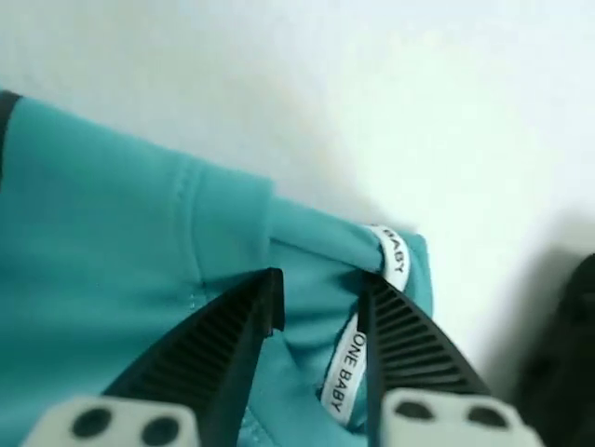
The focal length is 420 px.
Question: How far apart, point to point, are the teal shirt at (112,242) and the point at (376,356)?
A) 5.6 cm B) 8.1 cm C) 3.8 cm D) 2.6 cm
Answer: B

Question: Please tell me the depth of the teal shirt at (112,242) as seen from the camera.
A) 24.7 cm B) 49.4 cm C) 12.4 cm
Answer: C

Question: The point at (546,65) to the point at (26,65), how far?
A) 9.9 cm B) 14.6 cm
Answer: B

